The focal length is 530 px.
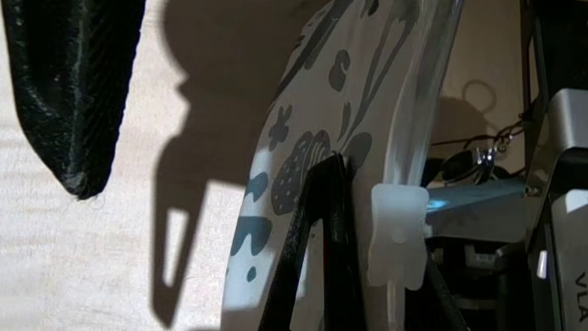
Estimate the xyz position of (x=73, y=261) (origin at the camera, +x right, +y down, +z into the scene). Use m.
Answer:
(-0.081, 0.036, 0.193)

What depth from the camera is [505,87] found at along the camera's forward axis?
113.7cm

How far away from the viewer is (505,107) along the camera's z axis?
44.02 inches

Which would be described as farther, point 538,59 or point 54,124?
point 538,59

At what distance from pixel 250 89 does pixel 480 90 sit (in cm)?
99.4

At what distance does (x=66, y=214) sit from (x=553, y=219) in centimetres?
35.9

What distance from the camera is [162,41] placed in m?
0.23

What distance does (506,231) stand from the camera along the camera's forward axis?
795mm

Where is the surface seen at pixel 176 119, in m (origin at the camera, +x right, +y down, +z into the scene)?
(-0.048, -0.018, 0.221)

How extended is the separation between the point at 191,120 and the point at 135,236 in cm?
5.3

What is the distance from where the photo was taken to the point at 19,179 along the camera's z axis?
20.1 centimetres

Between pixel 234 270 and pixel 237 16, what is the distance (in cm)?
11.8

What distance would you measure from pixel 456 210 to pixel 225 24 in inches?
25.07

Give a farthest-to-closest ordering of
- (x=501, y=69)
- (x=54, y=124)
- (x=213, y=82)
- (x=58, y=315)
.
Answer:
1. (x=501, y=69)
2. (x=213, y=82)
3. (x=58, y=315)
4. (x=54, y=124)

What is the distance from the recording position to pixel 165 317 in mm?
191

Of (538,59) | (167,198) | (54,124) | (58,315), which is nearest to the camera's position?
(54,124)

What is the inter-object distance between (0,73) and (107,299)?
0.10 metres

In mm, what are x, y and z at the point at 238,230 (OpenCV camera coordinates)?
(-20, 25, 199)

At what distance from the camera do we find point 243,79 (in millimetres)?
233

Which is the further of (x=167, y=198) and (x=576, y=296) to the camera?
(x=576, y=296)

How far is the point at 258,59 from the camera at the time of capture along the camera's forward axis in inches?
9.38

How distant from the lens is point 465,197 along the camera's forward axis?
0.82m
